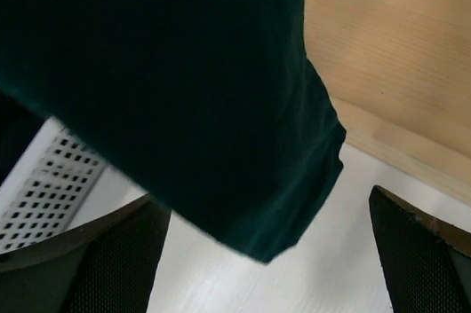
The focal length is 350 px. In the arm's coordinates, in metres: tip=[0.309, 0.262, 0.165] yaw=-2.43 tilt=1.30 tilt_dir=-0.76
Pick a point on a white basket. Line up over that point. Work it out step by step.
White basket: at (40, 197)
Where the gripper would land: (331, 241)
Gap right in the image ≈ -0.248 m
Gap up in the image ≈ 0.038 m
Image right, in the arm's axes = (cos(yaw), sin(yaw)) = (cos(-2.43), sin(-2.43)) = (-0.757, -0.653)
Image up, in the arm's axes = (-sin(yaw), cos(yaw)) = (0.653, -0.757)
Move = gap right · image right + gap up · image up = -0.248 · (-0.757, -0.653) + 0.038 · (0.653, -0.757) = (0.213, 0.133) m
Target = tip + move = (0.309, 0.262) + (0.213, 0.133) = (0.522, 0.395) m
Length of the move = √(0.213² + 0.133²) = 0.251 m
Already lined up (within 0.02 m)? 0.251 ≥ 0.02, so no
